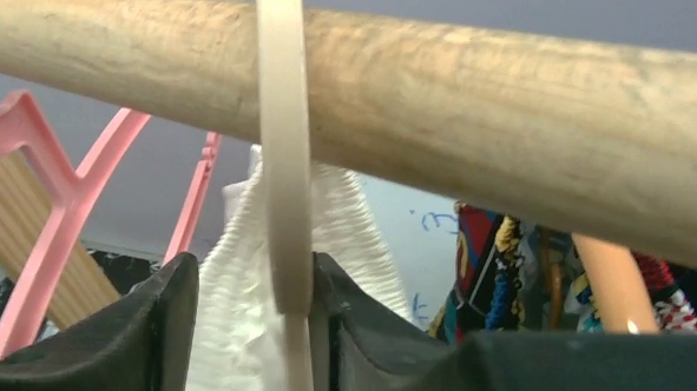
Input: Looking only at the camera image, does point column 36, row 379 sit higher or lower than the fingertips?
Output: lower
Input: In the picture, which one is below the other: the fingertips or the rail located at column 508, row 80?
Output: the fingertips
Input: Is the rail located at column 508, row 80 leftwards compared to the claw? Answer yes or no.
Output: no
